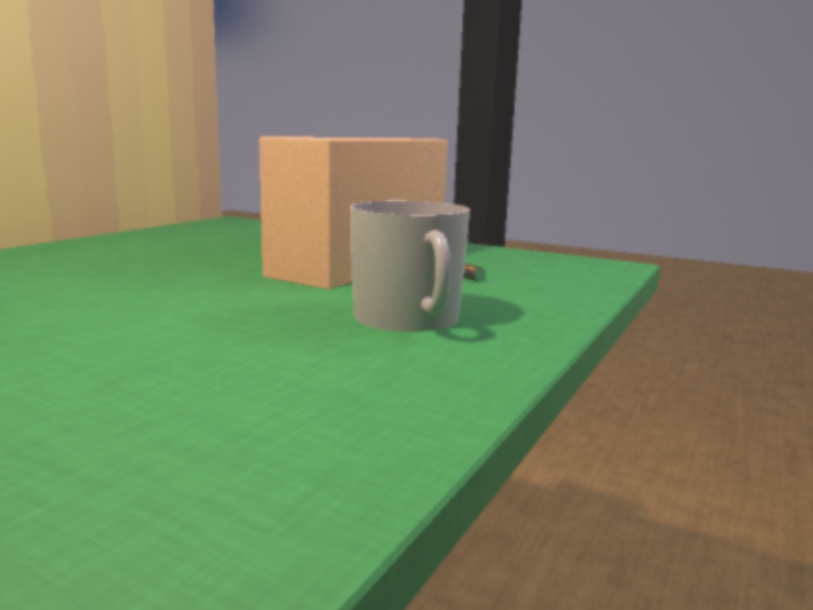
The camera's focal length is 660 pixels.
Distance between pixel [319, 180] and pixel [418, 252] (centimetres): 15.6 cm
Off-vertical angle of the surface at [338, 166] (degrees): 0°
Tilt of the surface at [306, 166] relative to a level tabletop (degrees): 90°
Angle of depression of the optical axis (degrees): 15°
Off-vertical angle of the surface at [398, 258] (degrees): 2°
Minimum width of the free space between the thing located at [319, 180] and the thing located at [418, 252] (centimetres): 6.0 cm
